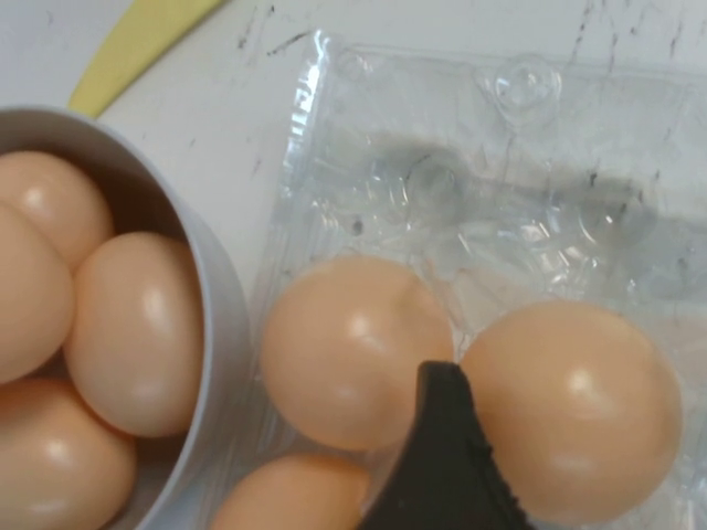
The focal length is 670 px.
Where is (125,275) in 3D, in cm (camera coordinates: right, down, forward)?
(-5.5, 0.1, 16.2)

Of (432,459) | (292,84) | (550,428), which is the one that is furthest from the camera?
(292,84)

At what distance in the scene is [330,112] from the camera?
0.634 feet

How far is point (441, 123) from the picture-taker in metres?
0.182

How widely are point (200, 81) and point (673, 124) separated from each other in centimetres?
13.5

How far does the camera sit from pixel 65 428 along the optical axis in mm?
162

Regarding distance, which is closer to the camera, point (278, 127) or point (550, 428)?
point (550, 428)

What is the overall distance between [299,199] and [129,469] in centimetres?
8.5

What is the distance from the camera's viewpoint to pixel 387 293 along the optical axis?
5.89 inches

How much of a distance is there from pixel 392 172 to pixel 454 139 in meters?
0.019

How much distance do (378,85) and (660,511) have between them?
0.427 feet

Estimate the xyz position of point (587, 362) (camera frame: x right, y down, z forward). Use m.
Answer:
(0.045, 0.018, 0.132)

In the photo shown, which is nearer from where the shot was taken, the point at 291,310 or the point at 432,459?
the point at 432,459

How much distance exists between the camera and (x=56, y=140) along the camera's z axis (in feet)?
0.562

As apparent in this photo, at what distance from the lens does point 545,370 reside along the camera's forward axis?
132 mm

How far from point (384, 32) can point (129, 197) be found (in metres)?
0.085

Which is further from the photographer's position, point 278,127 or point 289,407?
point 278,127

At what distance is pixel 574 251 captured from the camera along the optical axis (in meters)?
0.169

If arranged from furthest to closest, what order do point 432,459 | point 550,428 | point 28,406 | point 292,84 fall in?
point 292,84 > point 28,406 > point 550,428 > point 432,459

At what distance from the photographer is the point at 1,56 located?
0.238m

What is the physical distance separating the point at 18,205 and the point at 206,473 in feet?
0.283

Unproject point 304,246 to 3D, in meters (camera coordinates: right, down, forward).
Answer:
(-0.015, -0.007, 0.190)

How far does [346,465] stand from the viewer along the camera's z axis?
160 mm
